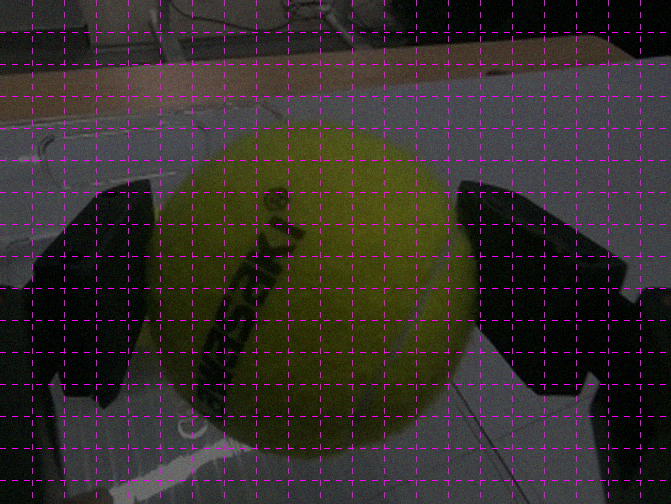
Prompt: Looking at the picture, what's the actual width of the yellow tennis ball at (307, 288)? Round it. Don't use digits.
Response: Five centimetres

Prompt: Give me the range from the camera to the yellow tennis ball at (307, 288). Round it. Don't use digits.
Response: Six centimetres

